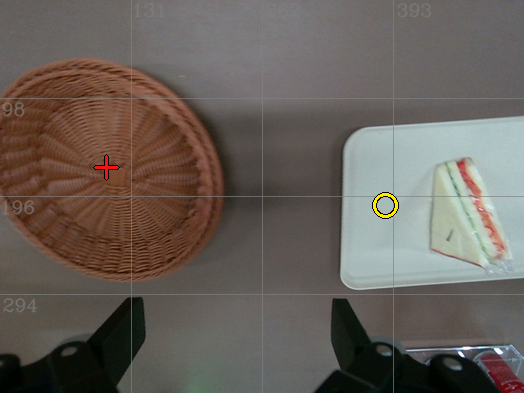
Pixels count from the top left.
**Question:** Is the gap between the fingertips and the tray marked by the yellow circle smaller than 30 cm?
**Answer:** nope

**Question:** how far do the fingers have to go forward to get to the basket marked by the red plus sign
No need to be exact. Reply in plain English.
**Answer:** Depth-wise, along the approach, the basket marked by the red plus sign lies in front of the fingers by 28 cm.

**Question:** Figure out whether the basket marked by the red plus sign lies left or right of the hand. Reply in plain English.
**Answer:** To reach the basket marked by the red plus sign, the hand has to go left.

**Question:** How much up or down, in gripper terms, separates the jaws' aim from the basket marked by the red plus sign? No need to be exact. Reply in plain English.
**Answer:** In the end effector frame, the vertical misalignment between the approach axis and the basket marked by the red plus sign is 5 cm up.

